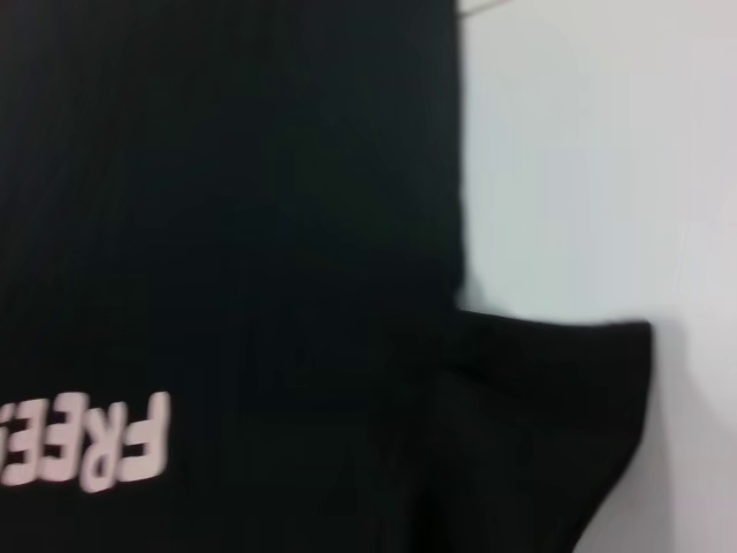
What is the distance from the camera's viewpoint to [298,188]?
0.391 meters

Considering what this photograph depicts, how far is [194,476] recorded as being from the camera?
36.8 centimetres

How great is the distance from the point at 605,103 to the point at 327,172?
0.489 feet

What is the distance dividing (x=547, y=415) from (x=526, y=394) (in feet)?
0.043

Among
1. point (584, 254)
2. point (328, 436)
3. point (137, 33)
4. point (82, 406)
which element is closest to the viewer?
point (584, 254)

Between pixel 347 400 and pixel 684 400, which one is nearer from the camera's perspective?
pixel 684 400

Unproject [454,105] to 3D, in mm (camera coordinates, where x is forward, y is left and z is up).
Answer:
(348, -39, 87)

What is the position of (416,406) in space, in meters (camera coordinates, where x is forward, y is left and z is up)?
(0.306, -0.018, -0.056)

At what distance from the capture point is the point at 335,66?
40.5 cm

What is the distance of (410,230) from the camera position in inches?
13.37

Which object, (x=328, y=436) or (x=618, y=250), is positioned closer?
(x=618, y=250)

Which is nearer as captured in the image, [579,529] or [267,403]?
[579,529]

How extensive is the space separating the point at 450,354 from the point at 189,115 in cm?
26.8

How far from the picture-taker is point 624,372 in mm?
263

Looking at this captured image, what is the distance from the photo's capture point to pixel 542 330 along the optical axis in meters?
0.286

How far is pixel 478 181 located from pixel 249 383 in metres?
0.157

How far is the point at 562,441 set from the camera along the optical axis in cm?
26.1

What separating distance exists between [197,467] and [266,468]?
0.048 meters

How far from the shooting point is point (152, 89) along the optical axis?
1.656ft

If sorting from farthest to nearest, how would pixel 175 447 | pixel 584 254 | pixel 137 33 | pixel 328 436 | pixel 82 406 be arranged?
pixel 137 33, pixel 82 406, pixel 175 447, pixel 328 436, pixel 584 254

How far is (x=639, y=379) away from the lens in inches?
10.19

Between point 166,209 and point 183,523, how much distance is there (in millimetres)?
197

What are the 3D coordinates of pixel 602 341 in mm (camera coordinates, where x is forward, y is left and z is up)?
(271, -88, -24)
